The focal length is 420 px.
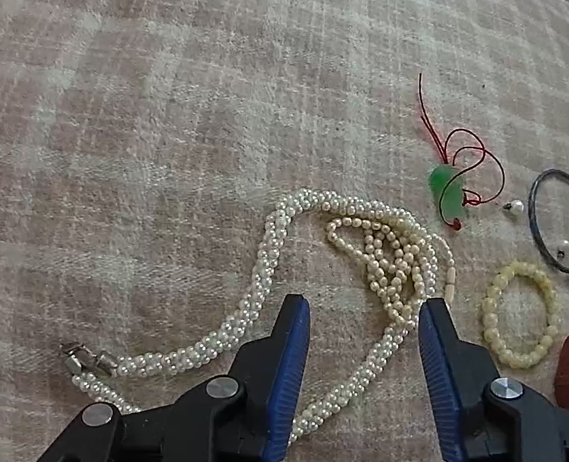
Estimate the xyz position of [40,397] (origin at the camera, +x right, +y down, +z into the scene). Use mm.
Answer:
(-96, 64, 132)

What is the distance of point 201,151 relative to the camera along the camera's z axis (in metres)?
0.17

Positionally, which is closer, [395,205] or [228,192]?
[228,192]

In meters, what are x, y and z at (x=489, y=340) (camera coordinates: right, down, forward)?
(0.098, 0.056, 0.182)

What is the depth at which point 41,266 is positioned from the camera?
0.14 meters

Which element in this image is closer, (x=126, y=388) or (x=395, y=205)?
(x=126, y=388)

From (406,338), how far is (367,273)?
0.03 m

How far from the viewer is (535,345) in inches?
7.57

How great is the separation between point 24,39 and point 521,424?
9.21 inches

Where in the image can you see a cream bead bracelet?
(520, 316)

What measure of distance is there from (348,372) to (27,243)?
140 millimetres

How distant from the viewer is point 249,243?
170 mm

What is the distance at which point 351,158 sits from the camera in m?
0.19

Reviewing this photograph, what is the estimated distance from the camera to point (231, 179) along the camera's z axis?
0.571ft

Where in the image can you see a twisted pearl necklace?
[263, 263]

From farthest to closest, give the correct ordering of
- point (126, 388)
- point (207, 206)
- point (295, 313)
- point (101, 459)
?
point (207, 206), point (126, 388), point (295, 313), point (101, 459)

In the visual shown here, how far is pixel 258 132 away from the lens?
183 millimetres

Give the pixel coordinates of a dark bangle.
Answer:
[562, 221]

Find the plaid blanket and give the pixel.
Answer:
[87,45]

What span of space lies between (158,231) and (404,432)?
13.3cm

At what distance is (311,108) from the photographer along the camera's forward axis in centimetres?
19.4
